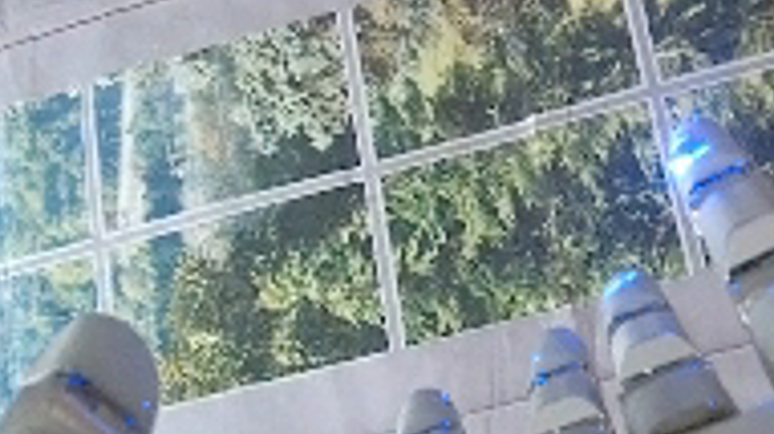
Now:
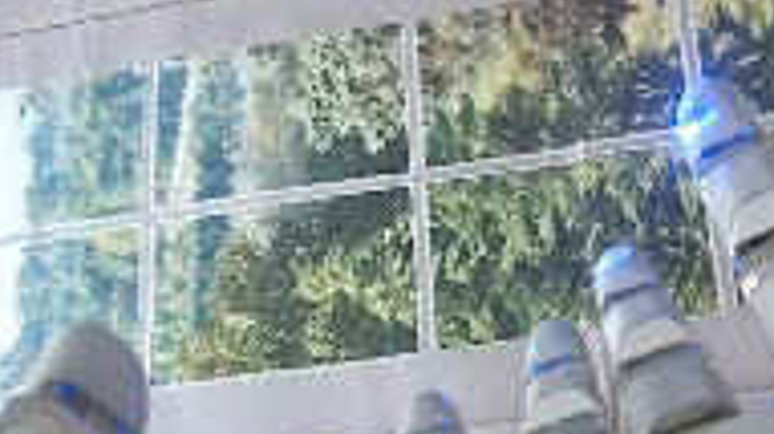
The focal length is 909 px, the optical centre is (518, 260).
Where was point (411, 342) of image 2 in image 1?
[379, 341]
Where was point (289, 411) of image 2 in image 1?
[265, 425]
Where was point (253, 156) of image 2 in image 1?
[199, 168]
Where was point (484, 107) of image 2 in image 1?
[430, 90]
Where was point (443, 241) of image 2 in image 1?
[402, 233]
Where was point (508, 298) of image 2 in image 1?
[473, 284]
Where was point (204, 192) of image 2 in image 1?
[154, 211]
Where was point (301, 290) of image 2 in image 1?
[264, 300]
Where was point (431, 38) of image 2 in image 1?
[369, 24]
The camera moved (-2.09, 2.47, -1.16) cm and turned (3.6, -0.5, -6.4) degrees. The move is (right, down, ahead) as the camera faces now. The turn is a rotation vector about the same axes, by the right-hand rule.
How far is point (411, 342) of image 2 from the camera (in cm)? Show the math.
Same point in image 1: (379, 341)
Lens distortion: small
With the camera's turn undone = (379, 341) rotated by (-3.6, 0.5, 6.4) degrees = (375, 383)
Parallax in y = 383 - 342 = 41 px
Pixels from centre = 383 - 260 = 123 px
Depth = (focal length * move down - pixels from centre * move ahead) / parallax = (909 * 2.47 - 123 * (-1.16)) / 41 = (2245.23 - (-142.68)) / 41 = 2387.91 / 41 = 58.2 cm
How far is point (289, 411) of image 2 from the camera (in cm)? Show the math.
Same point in image 1: (265, 425)
Lens distortion: small, but non-square pixels can throw off triangulation
Depth ~ 58.6 cm
